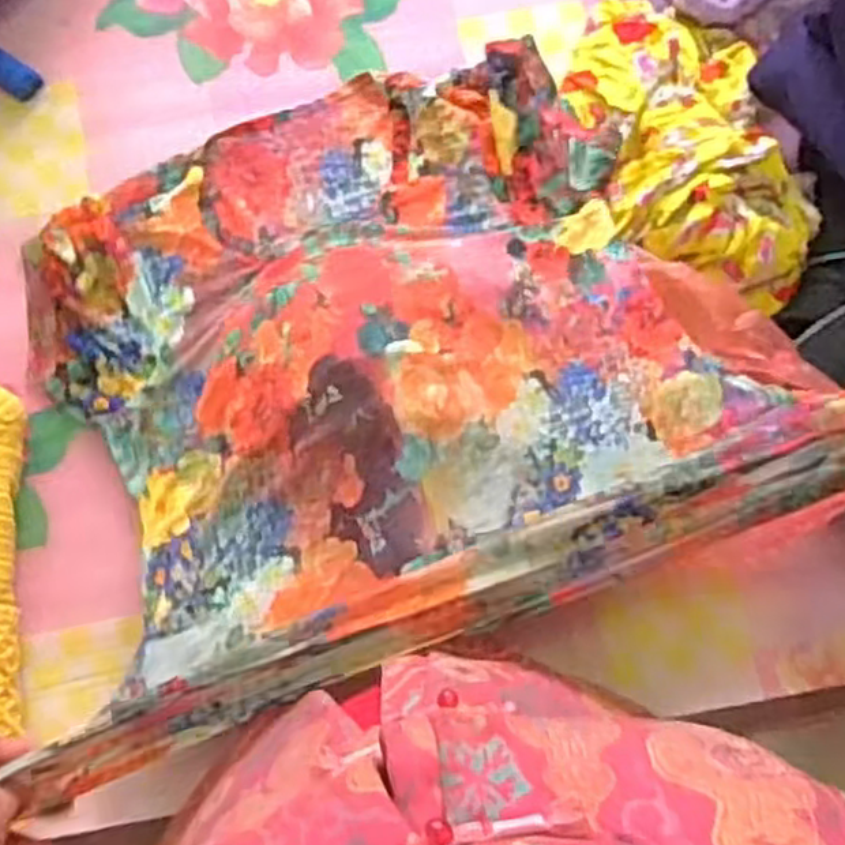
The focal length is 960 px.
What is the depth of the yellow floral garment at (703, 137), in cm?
73.0
